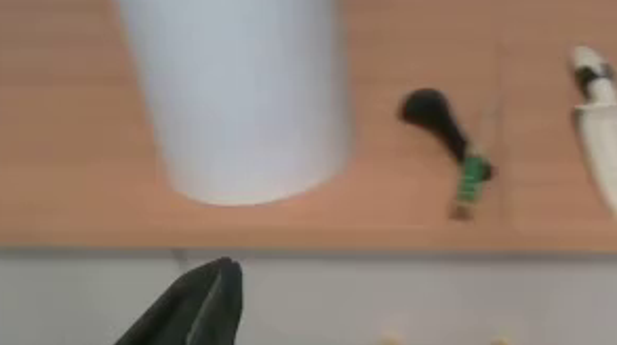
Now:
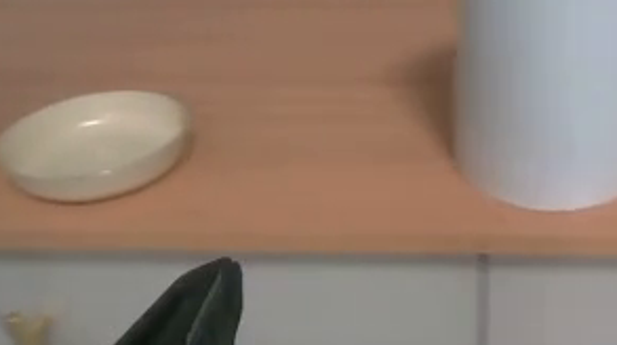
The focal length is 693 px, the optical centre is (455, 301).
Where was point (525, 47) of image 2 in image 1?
[148, 46]
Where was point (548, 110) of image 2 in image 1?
[188, 107]
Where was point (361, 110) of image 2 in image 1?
[103, 109]
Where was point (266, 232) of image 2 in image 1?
out of view
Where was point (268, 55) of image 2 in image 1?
[48, 56]
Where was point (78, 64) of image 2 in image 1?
out of view
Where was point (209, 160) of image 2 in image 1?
out of view
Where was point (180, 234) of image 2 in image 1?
out of view
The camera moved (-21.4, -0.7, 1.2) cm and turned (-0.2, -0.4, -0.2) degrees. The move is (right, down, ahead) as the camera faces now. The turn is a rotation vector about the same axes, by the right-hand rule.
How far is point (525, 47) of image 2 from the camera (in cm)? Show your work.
In image 1: (148, 46)
Lens distortion: small
Without the rotation = (148, 46) rotated by (0.2, 0.4, 0.2) degrees = (154, 43)
Parallax in x = 154 - 525 = -371 px
Pixels from centre = 154 - 455 = -301 px
Depth = (focal length * move right - pixels from centre * move ahead) / parallax = (693 * (-21.4) - (-301) * 1.2) / (-371) = (-14830.2 - (-361.2)) / (-371) = -14469 / (-371) = 39.0 cm
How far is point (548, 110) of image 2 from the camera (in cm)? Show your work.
In image 1: (188, 107)
Lens distortion: small
Without the rotation = (188, 107) rotated by (0.2, 0.4, 0.2) degrees = (194, 104)
Parallax in x = 194 - 548 = -354 px
Pixels from centre = 194 - 455 = -261 px
Depth = (focal length * move right - pixels from centre * move ahead) / parallax = (693 * (-21.4) - (-261) * 1.2) / (-354) = (-14830.2 - (-313.2)) / (-354) = -14517 / (-354) = 41.0 cm
